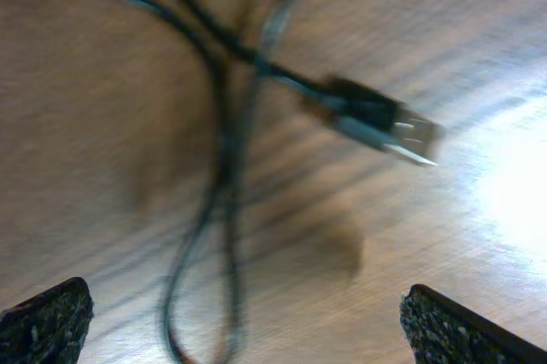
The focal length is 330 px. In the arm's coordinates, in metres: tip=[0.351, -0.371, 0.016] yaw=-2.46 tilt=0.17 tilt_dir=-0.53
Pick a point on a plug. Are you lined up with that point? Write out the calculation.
Plug: at (370, 116)
Going straight down, the gripper lands at: (255, 263)
Gap right in the image: about 0.032 m
Gap up in the image: about 0.051 m
Image right, in the arm's axes = (cos(yaw), sin(yaw)) = (cos(-2.46), sin(-2.46)) = (-0.777, -0.630)
Image up, in the arm's axes = (-sin(yaw), cos(yaw)) = (0.630, -0.777)
Move = gap right * image right + gap up * image up = 0.032 * (-0.777, -0.630) + 0.051 * (0.630, -0.777) = (0.007, -0.060) m
Goal = tip + move = (0.351, -0.371) + (0.007, -0.060) = (0.358, -0.431) m
Distance to move = sqrt(0.007^2 + (-0.060)^2) = 0.060 m
Lined up (within 0.02 m)? 0.060 >= 0.02, so no
